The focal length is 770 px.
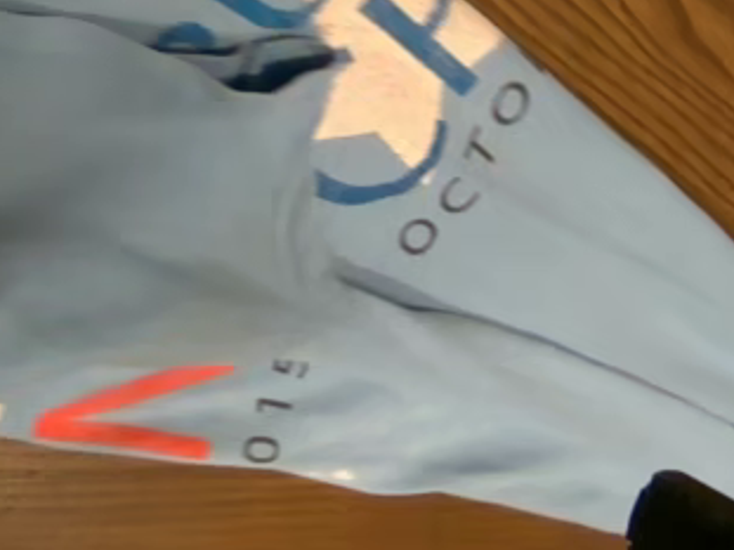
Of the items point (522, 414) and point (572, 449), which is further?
point (572, 449)

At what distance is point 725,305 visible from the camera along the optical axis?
0.381 metres

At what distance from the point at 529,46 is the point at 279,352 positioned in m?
0.131

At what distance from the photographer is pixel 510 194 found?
0.282m

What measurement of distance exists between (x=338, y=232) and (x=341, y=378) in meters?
0.059

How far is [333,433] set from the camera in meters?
0.293

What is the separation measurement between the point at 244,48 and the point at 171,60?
21 mm

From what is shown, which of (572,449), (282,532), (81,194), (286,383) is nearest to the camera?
(81,194)

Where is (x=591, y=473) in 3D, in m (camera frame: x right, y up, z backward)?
(0.107, -0.095, -0.393)

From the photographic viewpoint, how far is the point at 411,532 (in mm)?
356

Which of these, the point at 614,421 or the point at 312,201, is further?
the point at 614,421

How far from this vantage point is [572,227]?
0.305m

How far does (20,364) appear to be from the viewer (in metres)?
0.210

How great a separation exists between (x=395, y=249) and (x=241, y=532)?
0.415ft

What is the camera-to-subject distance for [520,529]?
0.403m

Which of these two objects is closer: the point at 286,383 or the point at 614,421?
the point at 286,383

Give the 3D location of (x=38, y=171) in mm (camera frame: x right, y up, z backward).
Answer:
(-85, 27, -188)

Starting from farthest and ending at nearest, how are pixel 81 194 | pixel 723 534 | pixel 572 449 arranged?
pixel 572 449
pixel 81 194
pixel 723 534

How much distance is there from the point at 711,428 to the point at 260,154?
1.041ft

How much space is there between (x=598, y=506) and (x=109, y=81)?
1.114 ft

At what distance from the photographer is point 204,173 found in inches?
8.37

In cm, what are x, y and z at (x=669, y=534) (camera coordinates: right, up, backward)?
(3.4, -3.0, -9.4)

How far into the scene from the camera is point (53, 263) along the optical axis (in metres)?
0.202
